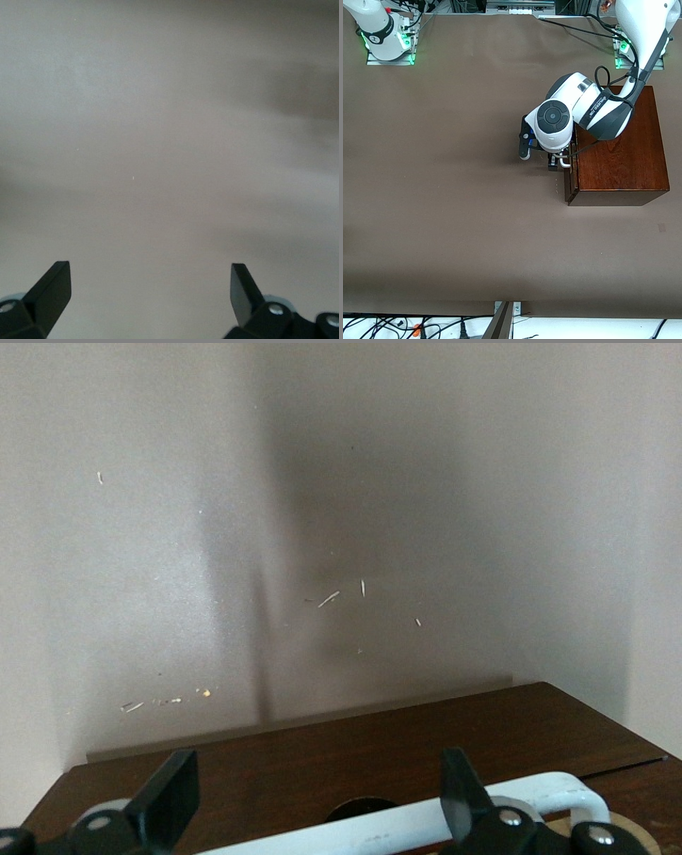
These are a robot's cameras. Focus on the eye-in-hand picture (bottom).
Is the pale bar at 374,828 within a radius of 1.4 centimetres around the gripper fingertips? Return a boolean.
false
